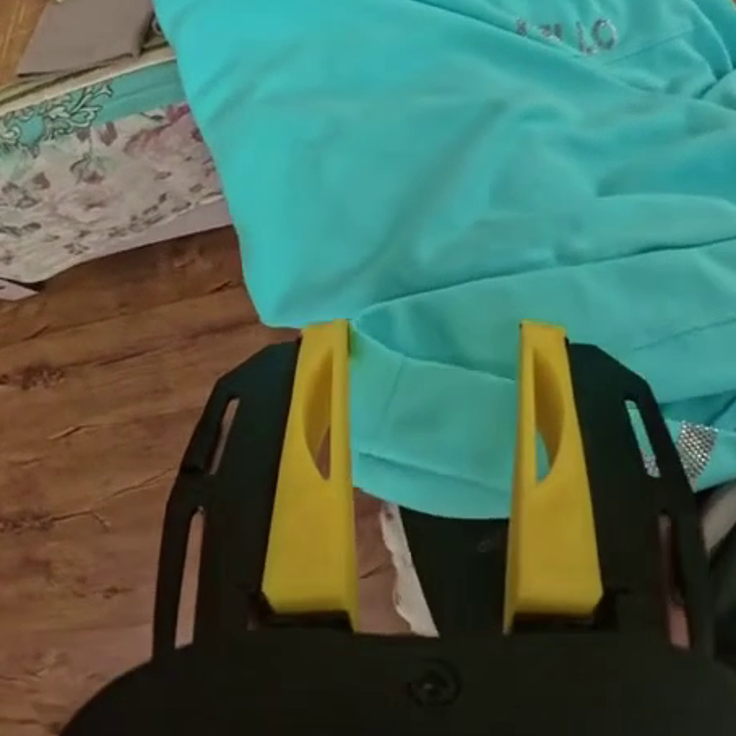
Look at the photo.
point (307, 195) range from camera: 30.9 cm
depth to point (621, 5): 33.8 cm
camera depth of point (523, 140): 28.9 cm
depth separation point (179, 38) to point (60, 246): 29.9 cm
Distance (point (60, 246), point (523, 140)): 67.1 cm
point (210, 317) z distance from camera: 107.3 cm
